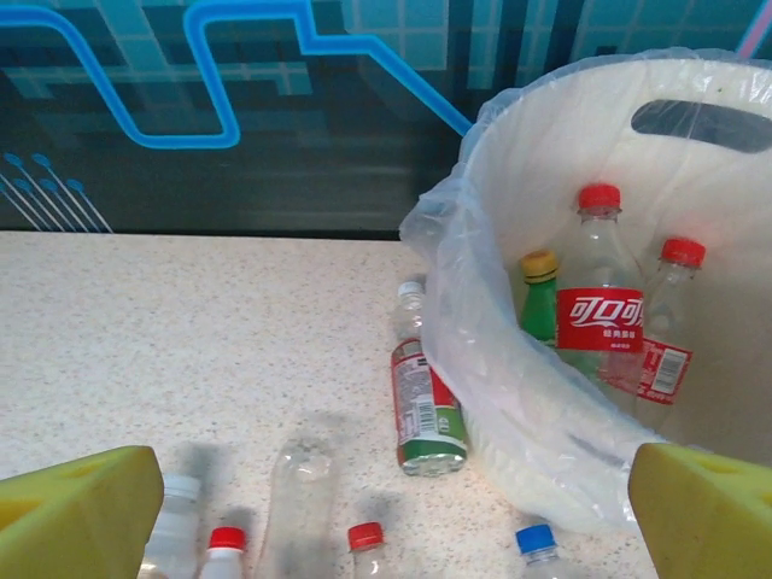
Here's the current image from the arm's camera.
Estimate the left/right move needed to align the gripper with the bin at pixel <742, 326>. I need it in cm. No need to be exact. Use signs: + is right. -> +28
How far does the arm still need to advance before the fingertips are even with the bin at pixel <742, 326> in cm? No need to be exact. -> 25
